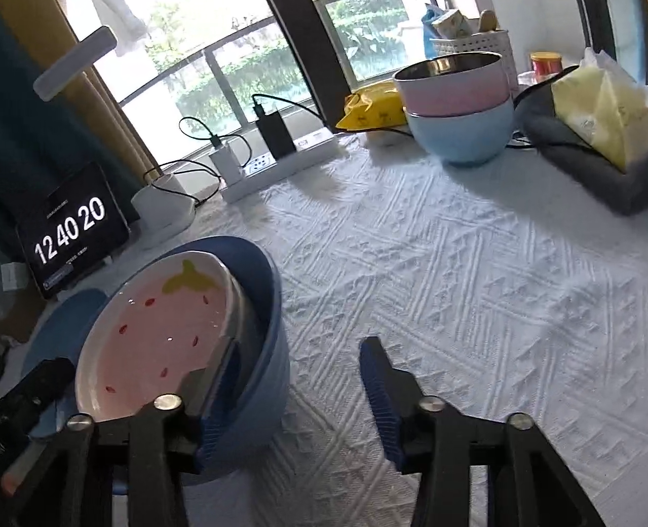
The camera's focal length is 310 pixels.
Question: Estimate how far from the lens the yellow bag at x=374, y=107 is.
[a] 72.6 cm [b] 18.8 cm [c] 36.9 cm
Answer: c

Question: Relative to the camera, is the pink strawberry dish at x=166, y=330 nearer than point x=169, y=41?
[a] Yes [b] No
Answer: a

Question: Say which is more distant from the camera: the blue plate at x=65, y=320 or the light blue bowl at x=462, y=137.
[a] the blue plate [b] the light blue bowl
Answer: a

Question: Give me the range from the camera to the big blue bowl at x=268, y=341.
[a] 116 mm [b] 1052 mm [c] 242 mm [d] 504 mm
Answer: a

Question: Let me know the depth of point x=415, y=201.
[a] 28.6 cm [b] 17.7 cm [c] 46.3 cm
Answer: a

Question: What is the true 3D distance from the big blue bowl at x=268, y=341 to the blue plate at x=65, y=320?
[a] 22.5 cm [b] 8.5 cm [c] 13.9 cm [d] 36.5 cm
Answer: d

